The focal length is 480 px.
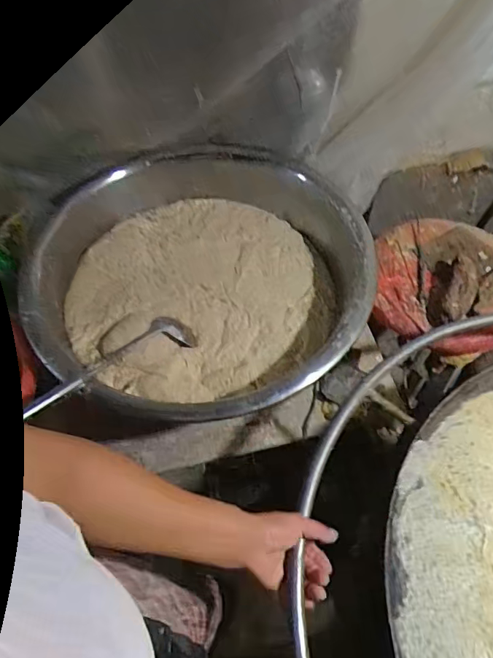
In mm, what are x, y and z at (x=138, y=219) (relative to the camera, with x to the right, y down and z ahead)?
(-229, -232, 1010)

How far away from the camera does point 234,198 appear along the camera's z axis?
1.07 m

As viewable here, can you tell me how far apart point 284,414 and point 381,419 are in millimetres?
170

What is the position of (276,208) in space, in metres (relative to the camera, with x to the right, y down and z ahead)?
(0.067, -0.271, 1.075)

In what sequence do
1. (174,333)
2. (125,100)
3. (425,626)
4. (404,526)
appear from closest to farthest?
1. (425,626)
2. (404,526)
3. (174,333)
4. (125,100)

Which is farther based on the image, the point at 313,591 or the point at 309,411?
the point at 309,411

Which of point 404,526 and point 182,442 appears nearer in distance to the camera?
point 404,526

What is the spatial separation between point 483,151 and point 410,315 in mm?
510

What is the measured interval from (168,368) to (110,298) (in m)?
0.18

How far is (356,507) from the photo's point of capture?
2.717 feet

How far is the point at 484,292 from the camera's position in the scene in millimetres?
887

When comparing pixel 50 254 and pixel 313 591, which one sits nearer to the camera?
pixel 313 591

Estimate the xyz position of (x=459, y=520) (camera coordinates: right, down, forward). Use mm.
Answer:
(245, 220, 547)

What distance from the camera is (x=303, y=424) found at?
2.836ft

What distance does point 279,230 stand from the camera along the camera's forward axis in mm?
1013

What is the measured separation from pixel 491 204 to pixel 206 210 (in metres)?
0.76

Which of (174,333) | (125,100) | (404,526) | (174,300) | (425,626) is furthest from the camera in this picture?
(125,100)

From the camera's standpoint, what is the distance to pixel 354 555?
807 mm

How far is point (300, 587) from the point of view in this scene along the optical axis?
53.5 cm

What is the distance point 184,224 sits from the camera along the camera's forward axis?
101.6cm

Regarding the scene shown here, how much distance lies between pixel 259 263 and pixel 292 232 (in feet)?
0.45

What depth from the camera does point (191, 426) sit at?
2.726 feet

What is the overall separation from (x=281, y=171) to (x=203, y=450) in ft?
1.89
